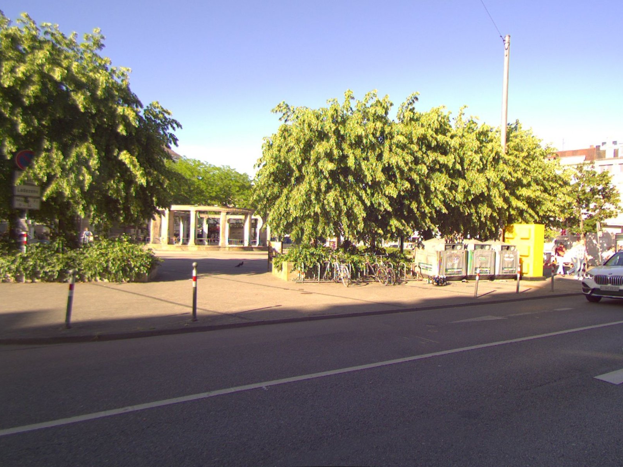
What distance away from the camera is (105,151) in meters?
12.1

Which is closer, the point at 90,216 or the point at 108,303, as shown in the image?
the point at 108,303

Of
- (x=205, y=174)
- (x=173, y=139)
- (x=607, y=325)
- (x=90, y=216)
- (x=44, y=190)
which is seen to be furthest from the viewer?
(x=205, y=174)

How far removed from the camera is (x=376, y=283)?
1280cm

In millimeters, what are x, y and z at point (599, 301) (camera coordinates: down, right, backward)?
(1827, 8103, -10224)

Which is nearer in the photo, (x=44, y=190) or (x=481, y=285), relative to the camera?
(x=44, y=190)

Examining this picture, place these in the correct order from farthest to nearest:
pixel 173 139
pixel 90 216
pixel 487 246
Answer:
1. pixel 487 246
2. pixel 173 139
3. pixel 90 216

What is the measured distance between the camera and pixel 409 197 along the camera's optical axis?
1550 cm

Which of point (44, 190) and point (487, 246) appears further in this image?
point (487, 246)

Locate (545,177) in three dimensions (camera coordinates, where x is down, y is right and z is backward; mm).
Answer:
(-2598, 11346, -17848)

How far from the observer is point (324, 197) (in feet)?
42.9

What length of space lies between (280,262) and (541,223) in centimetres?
1338

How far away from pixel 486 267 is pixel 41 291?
48.3 ft

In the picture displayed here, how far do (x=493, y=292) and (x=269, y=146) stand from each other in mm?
9307

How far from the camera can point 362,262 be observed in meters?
13.9

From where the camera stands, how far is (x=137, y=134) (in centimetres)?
1315

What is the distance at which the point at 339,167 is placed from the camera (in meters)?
13.9

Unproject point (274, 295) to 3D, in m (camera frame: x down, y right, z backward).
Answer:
(1.53, -0.93, -9.94)

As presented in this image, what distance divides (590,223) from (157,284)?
97.9 ft

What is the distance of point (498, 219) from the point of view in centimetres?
1727

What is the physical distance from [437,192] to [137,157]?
10656 millimetres

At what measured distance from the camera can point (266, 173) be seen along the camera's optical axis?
47.7 ft

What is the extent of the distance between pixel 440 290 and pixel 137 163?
10.4 metres
